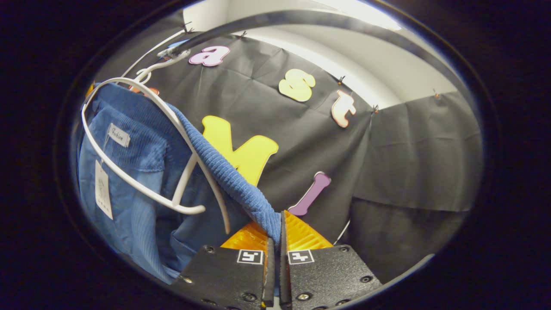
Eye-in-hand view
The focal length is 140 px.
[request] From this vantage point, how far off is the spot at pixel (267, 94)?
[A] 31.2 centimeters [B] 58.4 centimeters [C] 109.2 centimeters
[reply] B
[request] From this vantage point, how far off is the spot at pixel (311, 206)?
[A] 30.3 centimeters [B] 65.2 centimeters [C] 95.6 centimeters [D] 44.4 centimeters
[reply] B
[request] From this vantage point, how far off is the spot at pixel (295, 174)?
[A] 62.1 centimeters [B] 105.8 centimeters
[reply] A
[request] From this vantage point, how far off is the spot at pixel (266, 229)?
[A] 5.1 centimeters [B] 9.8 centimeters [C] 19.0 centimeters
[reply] B
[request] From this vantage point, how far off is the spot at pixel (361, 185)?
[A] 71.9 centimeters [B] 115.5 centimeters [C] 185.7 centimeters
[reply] A
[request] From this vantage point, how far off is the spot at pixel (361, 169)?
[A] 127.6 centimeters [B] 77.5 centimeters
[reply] B
